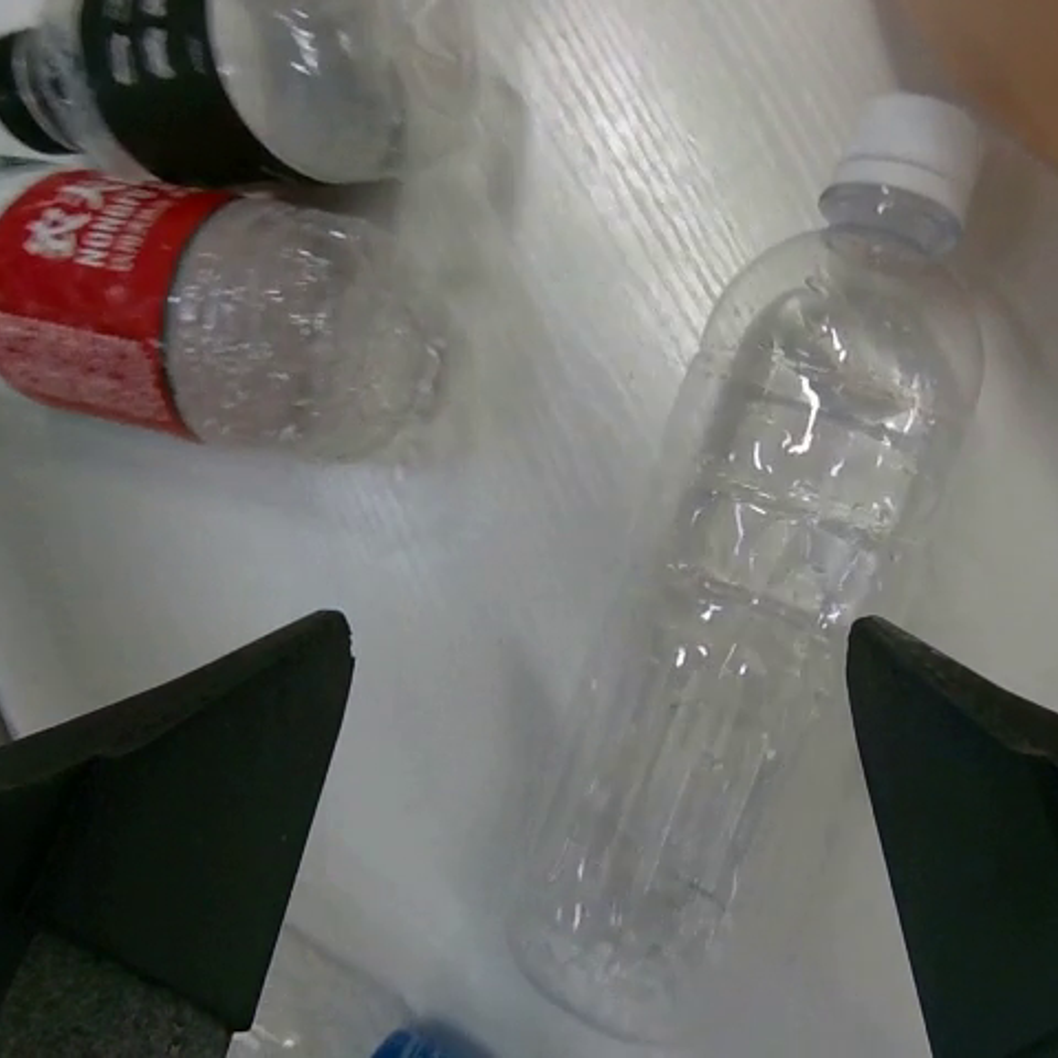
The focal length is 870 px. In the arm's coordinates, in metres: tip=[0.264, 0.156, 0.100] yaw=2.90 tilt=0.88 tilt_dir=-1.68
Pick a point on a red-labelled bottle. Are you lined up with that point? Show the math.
Red-labelled bottle: at (146, 309)
Spot straight below the gripper: (657, 592)
Gap right in the picture ≈ -0.108 m
Gap up in the picture ≈ 0.066 m
Picture right, in the arm's axes = (cos(yaw), sin(yaw)) = (cos(2.90), sin(2.90)) = (-0.971, 0.239)
Picture up, in the arm's axes = (-sin(yaw), cos(yaw)) = (-0.239, -0.971)
Move = gap right * picture right + gap up * picture up = -0.108 * (-0.971, 0.239) + 0.066 * (-0.239, -0.971) = (0.089, -0.090) m
New position = tip + move = (0.264, 0.156) + (0.089, -0.090) = (0.353, 0.066) m
Length of the move = sqrt(0.089^2 + (-0.090)^2) = 0.127 m
Lined up (within 0.02 m)? 0.127 >= 0.02, so no
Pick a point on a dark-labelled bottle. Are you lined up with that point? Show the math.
Dark-labelled bottle: at (212, 89)
Spot straight below the gripper: (657, 592)
Gap right in the picture ≈ -0.092 m
Gap up in the picture ≈ 0.115 m
Picture right, in the arm's axes = (cos(yaw), sin(yaw)) = (cos(2.90), sin(2.90)) = (-0.971, 0.239)
Picture up, in the arm's axes = (-sin(yaw), cos(yaw)) = (-0.239, -0.971)
Move = gap right * picture right + gap up * picture up = -0.092 * (-0.971, 0.239) + 0.115 * (-0.239, -0.971) = (0.062, -0.134) m
New position = tip + move = (0.264, 0.156) + (0.062, -0.134) = (0.326, 0.022) m
Length of the move = sqrt(0.062^2 + (-0.134)^2) = 0.148 m
Lined up (within 0.02 m)? 0.148 >= 0.02, so no
